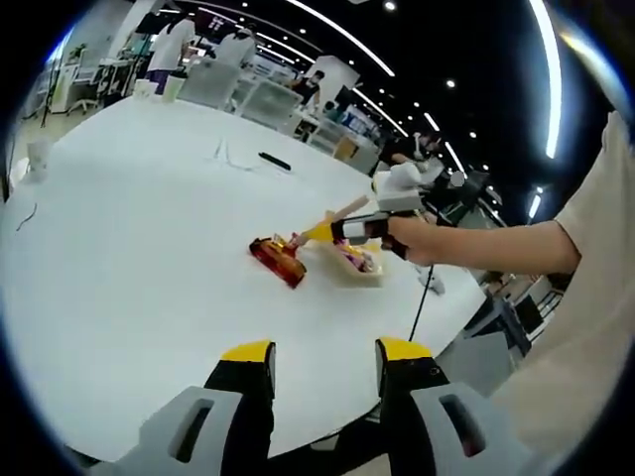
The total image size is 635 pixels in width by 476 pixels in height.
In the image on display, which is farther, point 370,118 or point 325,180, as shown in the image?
point 370,118

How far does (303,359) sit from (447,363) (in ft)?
1.405

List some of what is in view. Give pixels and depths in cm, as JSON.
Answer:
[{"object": "container", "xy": [347, 264], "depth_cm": 40.5}]

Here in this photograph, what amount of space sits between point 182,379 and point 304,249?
30.8 cm

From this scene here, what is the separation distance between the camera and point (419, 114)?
4.191m

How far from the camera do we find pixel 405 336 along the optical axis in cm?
38.0

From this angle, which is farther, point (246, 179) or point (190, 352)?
point (246, 179)

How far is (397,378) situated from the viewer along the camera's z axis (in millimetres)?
67

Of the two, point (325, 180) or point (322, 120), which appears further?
point (322, 120)

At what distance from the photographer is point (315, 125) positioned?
279.4cm

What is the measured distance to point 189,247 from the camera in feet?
0.819

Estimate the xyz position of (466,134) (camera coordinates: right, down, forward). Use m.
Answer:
(3.220, -2.423, 3.385)

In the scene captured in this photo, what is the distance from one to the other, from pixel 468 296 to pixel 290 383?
1.108 m

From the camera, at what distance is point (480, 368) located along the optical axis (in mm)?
311

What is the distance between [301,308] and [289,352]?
0.243 feet

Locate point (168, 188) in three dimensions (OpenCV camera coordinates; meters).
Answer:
(-0.274, -0.097, 0.292)

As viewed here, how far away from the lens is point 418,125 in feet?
14.404

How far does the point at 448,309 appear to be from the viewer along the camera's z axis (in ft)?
2.017
